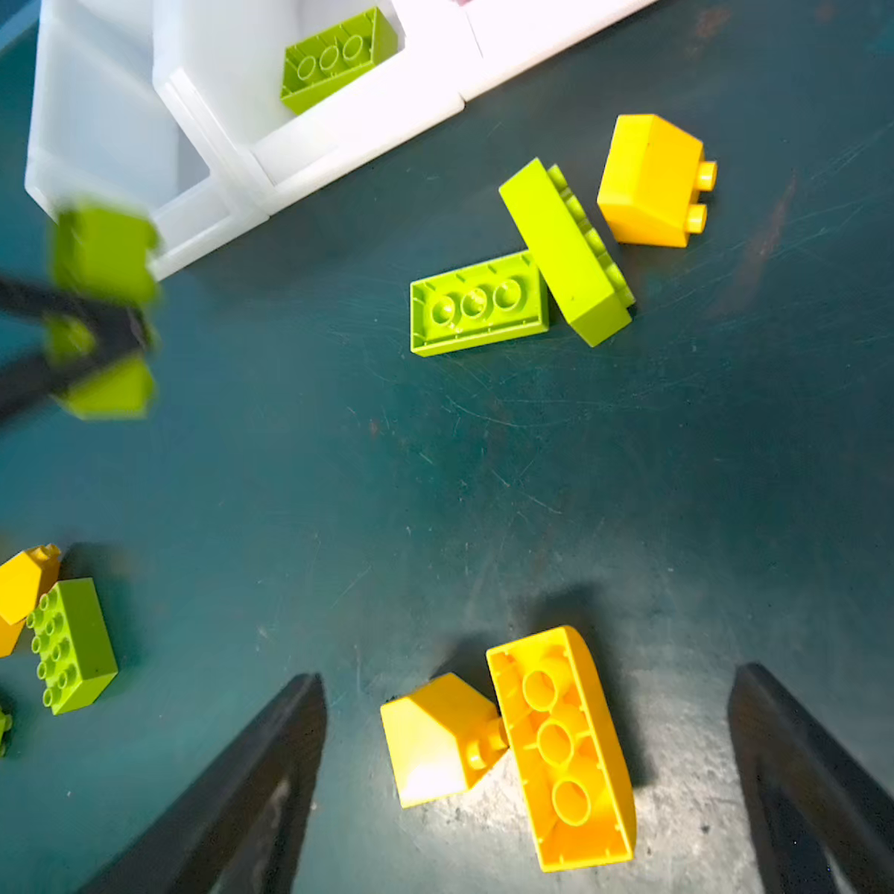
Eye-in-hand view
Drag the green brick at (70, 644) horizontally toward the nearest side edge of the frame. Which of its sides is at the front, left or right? left
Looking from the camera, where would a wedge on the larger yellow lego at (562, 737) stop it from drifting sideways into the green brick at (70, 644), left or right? left
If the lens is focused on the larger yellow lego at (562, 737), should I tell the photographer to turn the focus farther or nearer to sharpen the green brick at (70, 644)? farther
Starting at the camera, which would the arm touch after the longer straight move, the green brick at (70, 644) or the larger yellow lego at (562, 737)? the green brick
